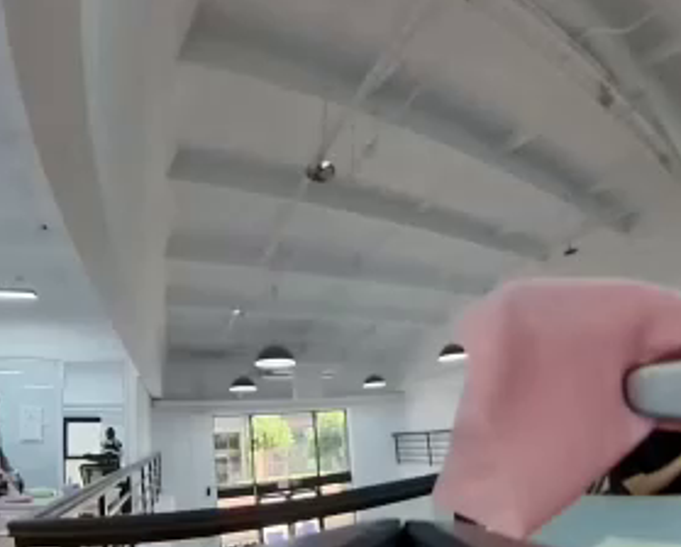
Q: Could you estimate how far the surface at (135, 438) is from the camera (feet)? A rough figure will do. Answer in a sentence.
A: The surface at (135, 438) sits 16 feet from the camera.
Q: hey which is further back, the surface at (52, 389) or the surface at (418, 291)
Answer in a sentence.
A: Checking the surface at (52, 389) against the surface at (418, 291), the farther from the camera turns out to be the surface at (418, 291).
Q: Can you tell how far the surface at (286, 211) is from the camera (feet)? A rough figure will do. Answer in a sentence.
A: The distance between the lens and the surface at (286, 211) is 14 feet.
